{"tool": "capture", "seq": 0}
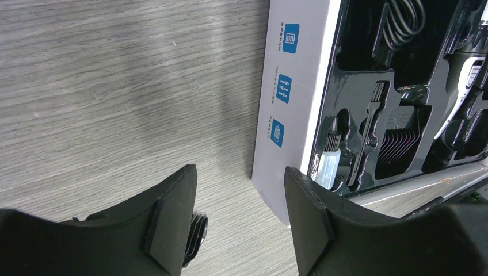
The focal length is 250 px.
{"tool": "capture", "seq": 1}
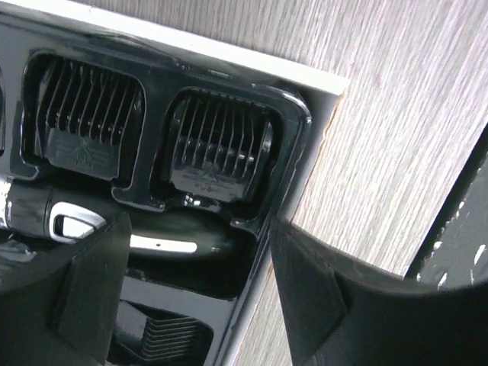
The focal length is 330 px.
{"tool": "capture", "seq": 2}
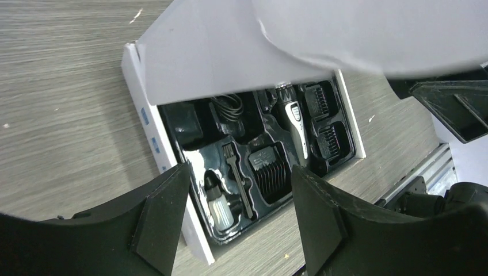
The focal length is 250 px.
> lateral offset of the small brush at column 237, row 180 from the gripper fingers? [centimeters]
Left by 0.3 cm.
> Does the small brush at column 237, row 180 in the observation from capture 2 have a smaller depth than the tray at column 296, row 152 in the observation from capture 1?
No.
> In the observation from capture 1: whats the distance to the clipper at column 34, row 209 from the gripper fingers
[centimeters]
8.3 cm.
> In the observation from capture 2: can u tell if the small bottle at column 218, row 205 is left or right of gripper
Left.
